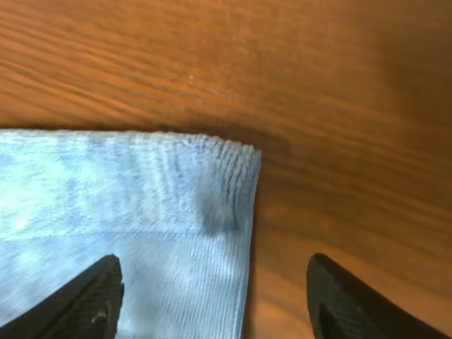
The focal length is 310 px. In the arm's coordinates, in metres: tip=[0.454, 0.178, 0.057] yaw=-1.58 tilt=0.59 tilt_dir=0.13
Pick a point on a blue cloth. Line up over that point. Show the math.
Blue cloth: pixel (35, 200)
Going straight down, the gripper lands at: (222, 254)
Gap right in the picture ≈ -0.102 m
Gap up in the picture ≈ 0.028 m
Picture right, in the arm's axes = (cos(yaw), sin(yaw)) = (cos(-1.58), sin(-1.58)) = (-0.009, -1.000)
Picture up, in the arm's axes = (-sin(yaw), cos(yaw)) = (1.000, -0.009)
Move = gap right * picture right + gap up * picture up = -0.102 * (-0.009, -1.000) + 0.028 * (1.000, -0.009) = (0.029, 0.102) m
New position = tip + move = (0.454, 0.178) + (0.029, 0.102) = (0.483, 0.280) m
Distance to move = sqrt(0.029^2 + 0.102^2) = 0.106 m
Lined up before moving (within 0.02 m)? 0.106 >= 0.02, so no
